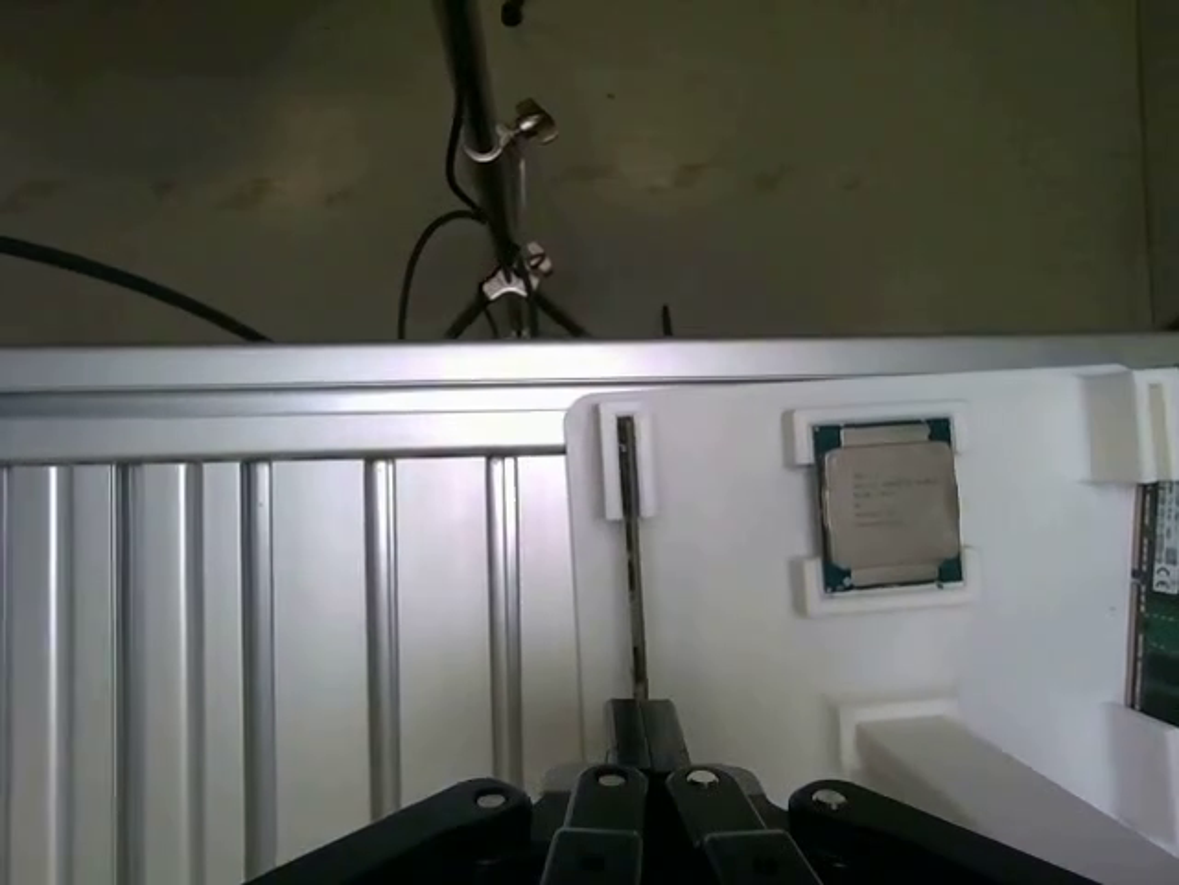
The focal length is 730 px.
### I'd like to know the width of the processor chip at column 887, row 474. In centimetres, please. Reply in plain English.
A gripper closing on the processor chip at column 887, row 474 needs an opening of about 4.3 cm.

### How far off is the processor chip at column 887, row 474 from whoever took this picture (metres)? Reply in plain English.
From the viewpoint of this photo, the processor chip at column 887, row 474 is 0.222 m away.

